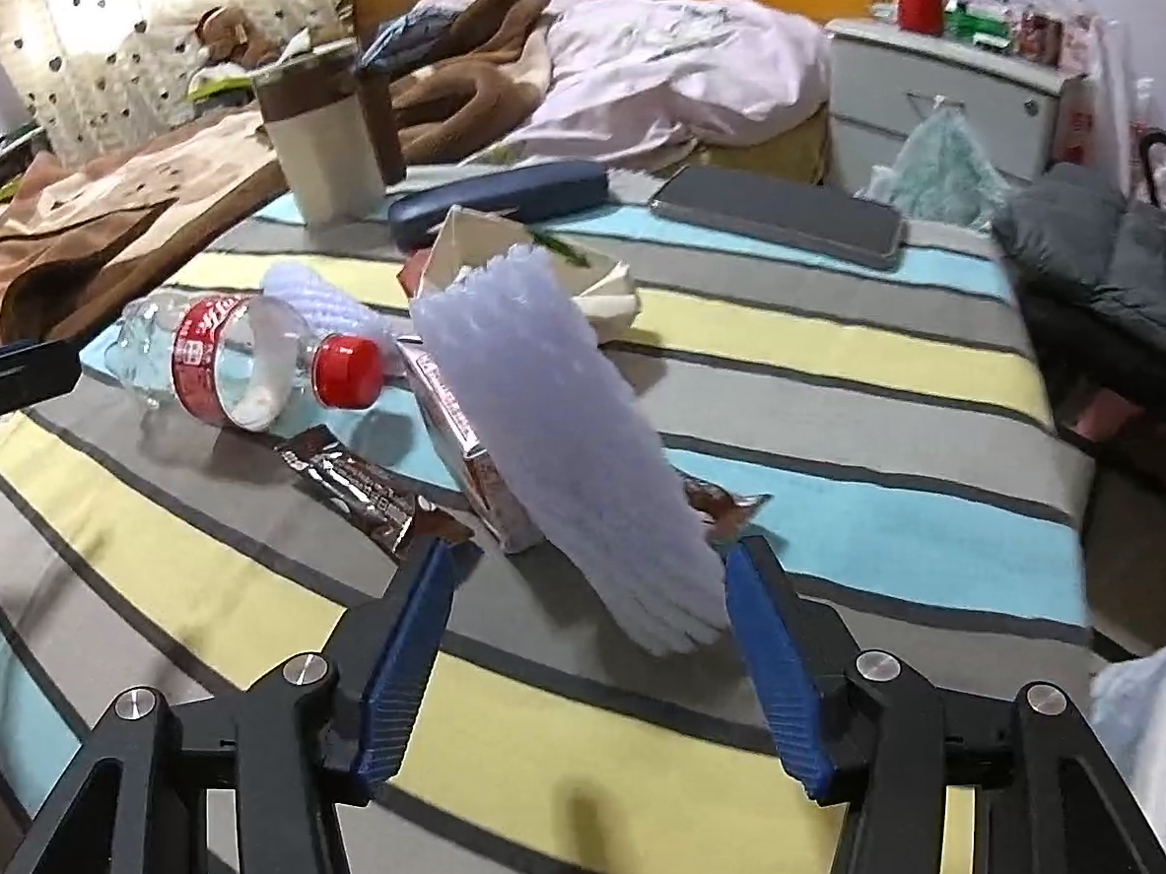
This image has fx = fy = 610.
If this photo is mirrored horizontally, which side of the brown wrapper will the dark tablet be on, left or right?
A) right
B) left
B
If every pixel's x is replaced by the image width minus x, which side of the brown wrapper does the dark tablet land on, left or right?
A) left
B) right
A
If a lamp at the camera lit two equally pale objects, which would get less light, the brown wrapper or the dark tablet?
A) the brown wrapper
B) the dark tablet
B
If a point cloud filter discards everything nearer than a cutoff distance, which of the brown wrapper or the dark tablet could survive while the other is cut?
A) the brown wrapper
B) the dark tablet
B
